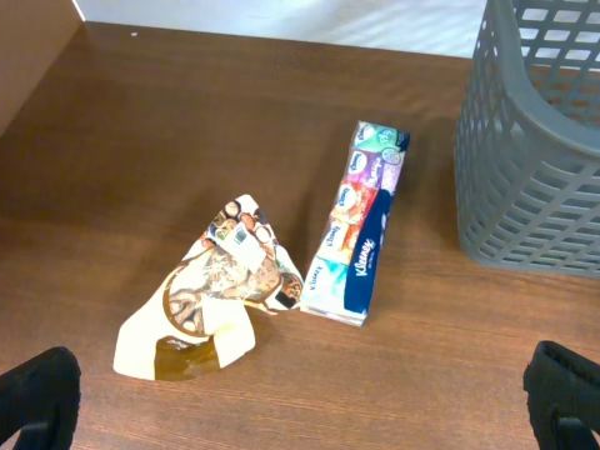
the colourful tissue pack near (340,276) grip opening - 6.5 centimetres
